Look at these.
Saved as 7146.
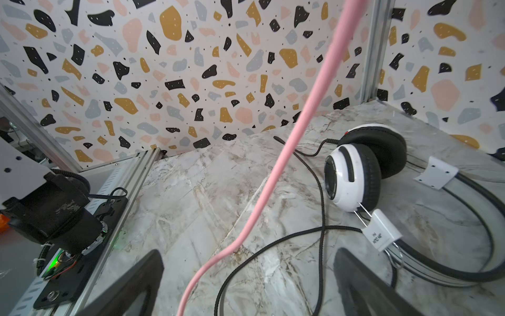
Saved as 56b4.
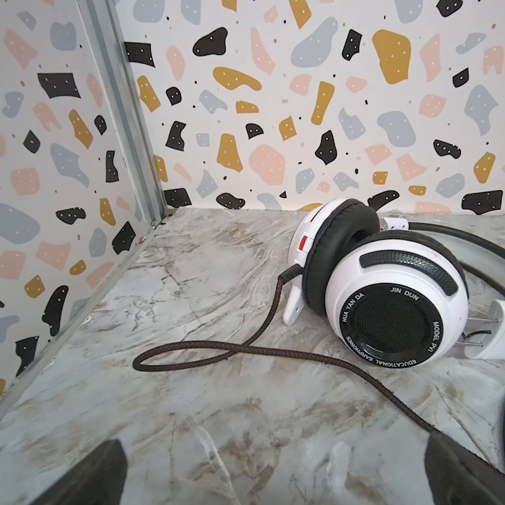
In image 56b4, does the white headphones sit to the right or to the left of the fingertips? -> right
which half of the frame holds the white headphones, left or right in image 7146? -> right
